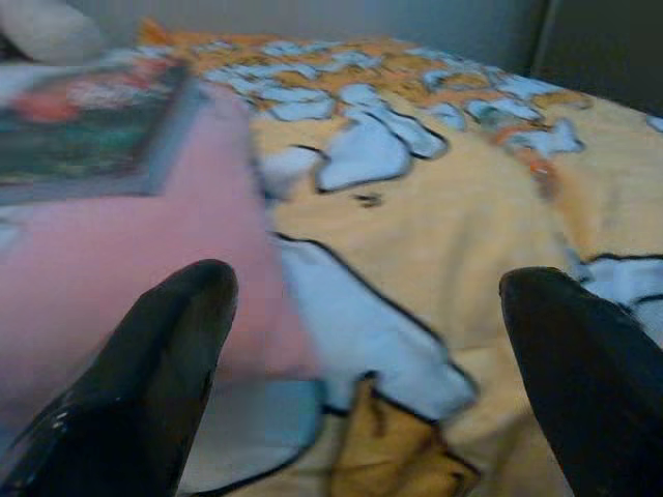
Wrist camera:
**If I drew a straight line from the spot at pixel <375, 209> to the spot at pixel <175, 317>, how long would it be (centimetres)? Roughly is fine.**
~32 cm

**From the camera's point of view, which is nearer: the spot at pixel <175, 317> or the spot at pixel <324, 153>?**
the spot at pixel <175, 317>

**How far back from the lens is the spot at pixel <549, 105> (centimetres)? Roughly is fine.**
~75 cm

**Answer this for the image: the spot at pixel <316, 344> closer to the camera than the spot at pixel <412, 129>?**
yes

**How far is the spot at pixel <375, 209> from where the picture was taken (centimetres)? Roughly is fine.**
~38 cm

**How far does the camera sit from the spot at pixel <522, 174> (centimetres)? Roughly is fine.**
~40 cm

**how far is the spot at pixel <549, 105> from the spot at pixel <412, 129> in real life
Give it in centimetres. Roughly is fine.**
~43 cm

**The spot at pixel <324, 153> from the spot at pixel <522, 174>, distance (centimetres)? Roughly is fine.**
~19 cm

